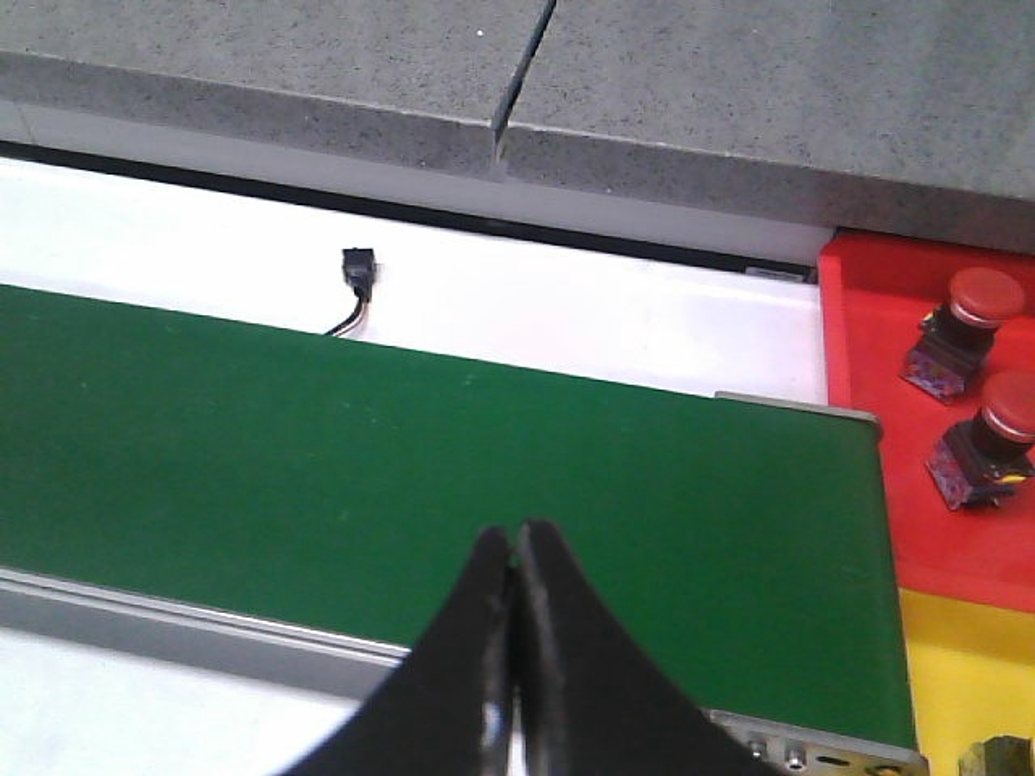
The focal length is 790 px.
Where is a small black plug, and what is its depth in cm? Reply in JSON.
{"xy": [358, 259], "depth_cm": 52.3}
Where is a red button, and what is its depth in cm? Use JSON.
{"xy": [990, 295], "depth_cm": 42.2}
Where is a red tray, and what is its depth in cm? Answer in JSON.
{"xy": [882, 283], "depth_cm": 51.9}
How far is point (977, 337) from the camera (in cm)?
43.3
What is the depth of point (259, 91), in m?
0.506
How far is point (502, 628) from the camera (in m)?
0.085
